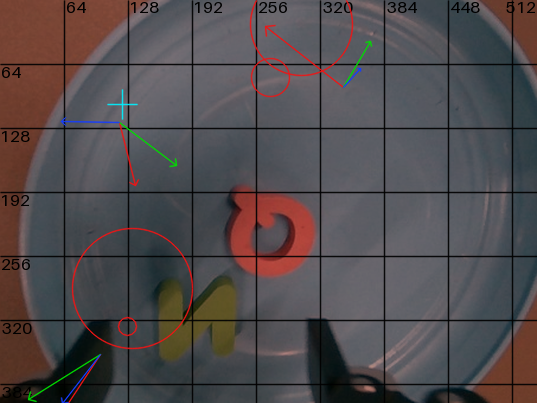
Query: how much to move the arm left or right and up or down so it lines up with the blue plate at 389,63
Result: Slide 68 mm to the right and 98 mm up.
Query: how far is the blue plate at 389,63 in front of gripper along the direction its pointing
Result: About 19 mm.
